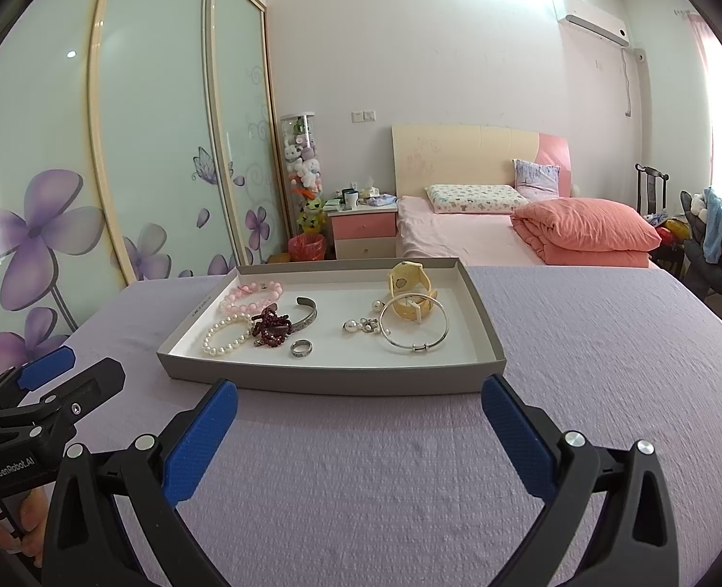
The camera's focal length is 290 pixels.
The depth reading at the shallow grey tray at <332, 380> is 22.3 cm.
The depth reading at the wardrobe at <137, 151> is 73.6 cm.
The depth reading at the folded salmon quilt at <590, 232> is 92.7 cm.
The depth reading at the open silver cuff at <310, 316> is 32.9 cm.
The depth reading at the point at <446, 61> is 162.1 cm.
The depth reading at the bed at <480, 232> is 140.5 cm.
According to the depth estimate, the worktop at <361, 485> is 16.4 cm from the camera.
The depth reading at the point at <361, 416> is 21.6 cm.
